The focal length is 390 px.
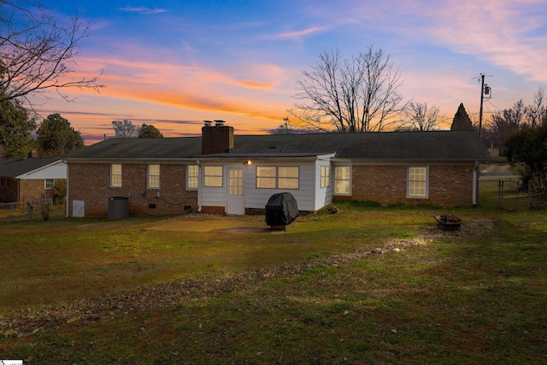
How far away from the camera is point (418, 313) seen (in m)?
5.89

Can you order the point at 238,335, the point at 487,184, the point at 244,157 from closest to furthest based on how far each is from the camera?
the point at 238,335 → the point at 244,157 → the point at 487,184

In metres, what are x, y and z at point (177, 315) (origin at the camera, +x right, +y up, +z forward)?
(-1.50, -2.07, 6.04)

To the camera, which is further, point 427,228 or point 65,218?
point 65,218

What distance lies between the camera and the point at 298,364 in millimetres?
4459

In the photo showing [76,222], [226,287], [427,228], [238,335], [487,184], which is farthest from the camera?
[487,184]

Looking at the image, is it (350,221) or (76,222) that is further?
(76,222)

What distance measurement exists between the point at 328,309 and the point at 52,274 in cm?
655

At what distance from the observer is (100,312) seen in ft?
20.7

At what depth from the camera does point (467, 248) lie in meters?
10.5

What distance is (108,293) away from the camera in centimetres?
728

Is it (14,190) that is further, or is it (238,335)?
(14,190)

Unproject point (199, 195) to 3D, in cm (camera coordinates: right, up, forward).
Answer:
(-372, -66, 1954)

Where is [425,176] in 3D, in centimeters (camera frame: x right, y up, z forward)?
(786, 31, 1999)

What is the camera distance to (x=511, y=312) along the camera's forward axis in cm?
582

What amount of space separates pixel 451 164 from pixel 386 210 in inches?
161

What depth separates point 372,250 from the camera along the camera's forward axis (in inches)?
414

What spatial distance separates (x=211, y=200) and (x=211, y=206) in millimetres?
314

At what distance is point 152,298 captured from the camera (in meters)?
6.93

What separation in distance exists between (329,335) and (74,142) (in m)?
74.1

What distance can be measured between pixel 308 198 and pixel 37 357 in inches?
544

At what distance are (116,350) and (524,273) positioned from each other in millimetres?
7753

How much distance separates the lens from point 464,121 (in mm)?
55583
